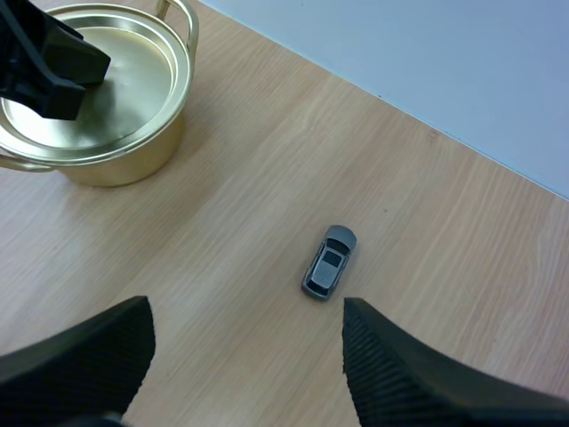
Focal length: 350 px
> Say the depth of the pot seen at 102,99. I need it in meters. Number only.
0.275
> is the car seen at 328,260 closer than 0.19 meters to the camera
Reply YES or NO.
NO
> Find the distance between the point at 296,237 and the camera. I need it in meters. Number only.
0.307
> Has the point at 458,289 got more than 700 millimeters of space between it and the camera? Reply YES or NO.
NO
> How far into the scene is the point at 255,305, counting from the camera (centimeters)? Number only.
28.0
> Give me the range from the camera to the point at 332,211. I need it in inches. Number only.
12.6
